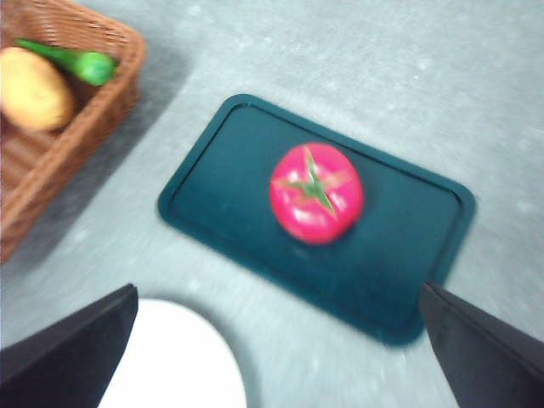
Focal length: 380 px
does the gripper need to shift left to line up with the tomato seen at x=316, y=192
no

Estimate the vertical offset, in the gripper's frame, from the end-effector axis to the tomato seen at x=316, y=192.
0.026 metres down

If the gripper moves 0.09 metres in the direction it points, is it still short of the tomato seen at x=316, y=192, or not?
yes

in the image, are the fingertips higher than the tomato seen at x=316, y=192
no

